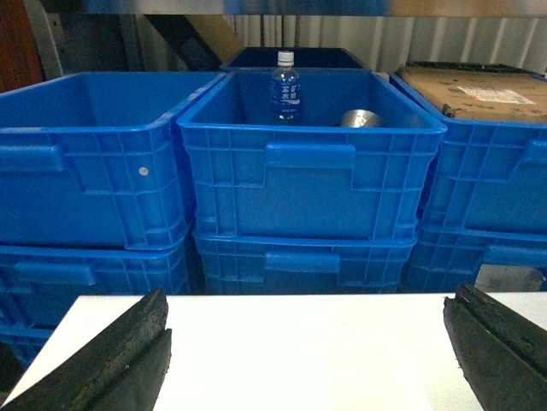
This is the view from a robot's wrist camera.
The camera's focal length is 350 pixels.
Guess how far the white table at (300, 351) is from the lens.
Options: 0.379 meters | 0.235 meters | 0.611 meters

0.379 meters

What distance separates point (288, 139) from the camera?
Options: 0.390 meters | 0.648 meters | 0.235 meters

0.390 meters

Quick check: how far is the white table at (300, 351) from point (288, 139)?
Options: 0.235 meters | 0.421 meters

0.235 meters

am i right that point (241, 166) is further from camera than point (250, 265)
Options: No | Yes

No

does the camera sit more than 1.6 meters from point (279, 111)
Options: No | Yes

No

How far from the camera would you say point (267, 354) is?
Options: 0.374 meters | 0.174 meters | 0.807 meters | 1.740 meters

0.374 meters

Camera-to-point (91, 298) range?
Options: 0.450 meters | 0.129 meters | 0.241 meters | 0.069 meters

0.450 meters

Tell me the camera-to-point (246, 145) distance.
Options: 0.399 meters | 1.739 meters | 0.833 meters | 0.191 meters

0.399 meters

